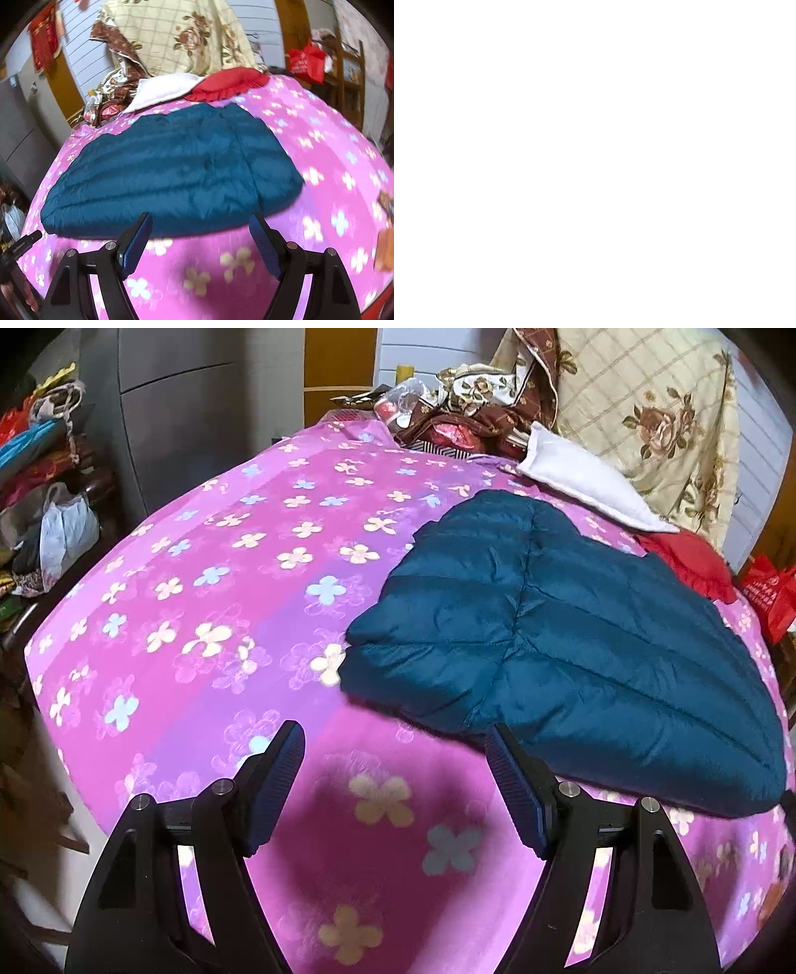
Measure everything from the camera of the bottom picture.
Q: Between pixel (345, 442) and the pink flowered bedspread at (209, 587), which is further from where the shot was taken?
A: Pixel (345, 442).
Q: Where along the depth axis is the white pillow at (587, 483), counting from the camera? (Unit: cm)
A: 52.5 centimetres.
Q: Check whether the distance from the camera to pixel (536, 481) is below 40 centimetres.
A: Nope.
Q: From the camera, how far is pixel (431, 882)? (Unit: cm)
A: 14.7 centimetres.
